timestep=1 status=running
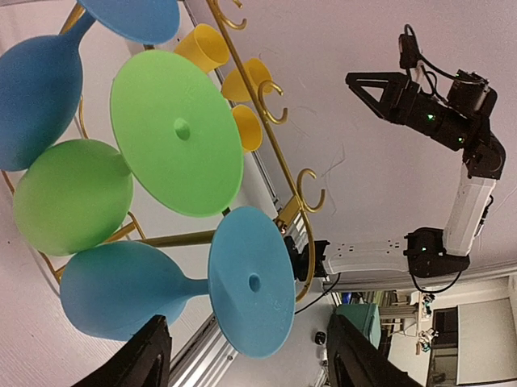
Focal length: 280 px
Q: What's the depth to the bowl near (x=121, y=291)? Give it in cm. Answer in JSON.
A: {"value_cm": 14.9}
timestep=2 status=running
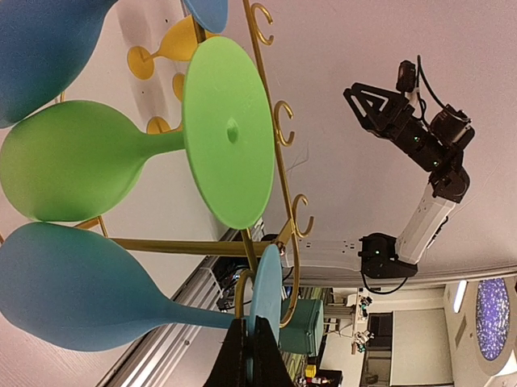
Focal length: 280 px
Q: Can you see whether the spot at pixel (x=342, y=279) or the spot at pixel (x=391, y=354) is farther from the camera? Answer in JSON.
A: {"value": "spot at pixel (x=391, y=354)"}
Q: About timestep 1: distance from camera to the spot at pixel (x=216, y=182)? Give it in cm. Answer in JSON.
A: {"value_cm": 11.7}
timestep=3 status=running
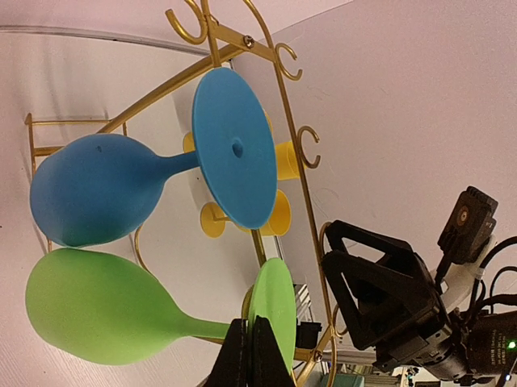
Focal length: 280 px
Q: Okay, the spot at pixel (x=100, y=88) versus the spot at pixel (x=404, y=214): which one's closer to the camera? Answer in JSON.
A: {"value": "spot at pixel (x=100, y=88)"}
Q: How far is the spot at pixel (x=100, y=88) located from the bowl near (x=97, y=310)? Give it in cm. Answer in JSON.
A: {"value_cm": 40.9}
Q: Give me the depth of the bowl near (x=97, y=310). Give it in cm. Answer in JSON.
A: {"value_cm": 12.1}
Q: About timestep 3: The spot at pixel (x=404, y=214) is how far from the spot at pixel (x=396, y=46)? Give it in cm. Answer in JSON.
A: {"value_cm": 41.0}
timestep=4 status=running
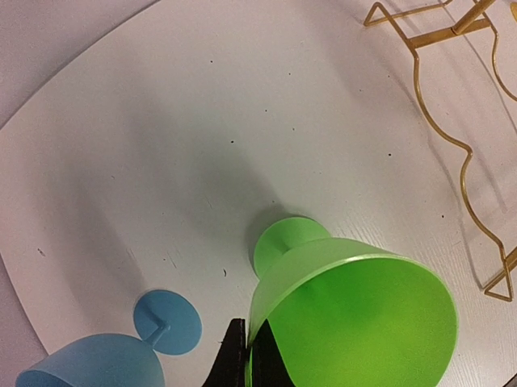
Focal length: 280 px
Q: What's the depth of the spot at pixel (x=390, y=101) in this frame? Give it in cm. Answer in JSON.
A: {"value_cm": 24.6}
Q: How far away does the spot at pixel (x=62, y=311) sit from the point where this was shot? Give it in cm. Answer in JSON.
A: {"value_cm": 25.9}
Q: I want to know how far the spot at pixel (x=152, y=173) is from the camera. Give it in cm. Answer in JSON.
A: {"value_cm": 25.8}
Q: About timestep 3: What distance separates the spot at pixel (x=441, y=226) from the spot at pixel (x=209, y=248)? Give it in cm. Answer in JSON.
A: {"value_cm": 56.2}
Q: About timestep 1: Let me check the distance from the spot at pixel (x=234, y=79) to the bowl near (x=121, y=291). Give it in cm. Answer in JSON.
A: {"value_cm": 47.5}
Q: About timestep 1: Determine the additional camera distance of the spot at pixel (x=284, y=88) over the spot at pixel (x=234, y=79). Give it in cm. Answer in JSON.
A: {"value_cm": 14.2}
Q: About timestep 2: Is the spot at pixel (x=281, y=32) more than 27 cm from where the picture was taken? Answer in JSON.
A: {"value": true}
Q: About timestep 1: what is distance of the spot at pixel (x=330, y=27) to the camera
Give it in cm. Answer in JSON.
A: {"value_cm": 54.0}
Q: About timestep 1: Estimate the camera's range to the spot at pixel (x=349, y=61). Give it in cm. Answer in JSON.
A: {"value_cm": 56.1}
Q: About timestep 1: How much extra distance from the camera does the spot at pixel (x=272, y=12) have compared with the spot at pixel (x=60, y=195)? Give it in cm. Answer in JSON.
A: {"value_cm": 44.6}
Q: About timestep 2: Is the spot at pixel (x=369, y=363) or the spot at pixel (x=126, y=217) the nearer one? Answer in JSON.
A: {"value": "spot at pixel (x=126, y=217)"}
